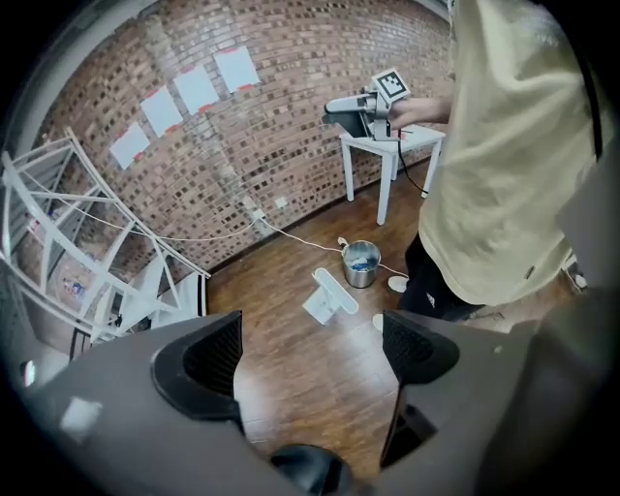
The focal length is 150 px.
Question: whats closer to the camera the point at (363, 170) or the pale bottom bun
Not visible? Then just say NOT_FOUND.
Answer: NOT_FOUND

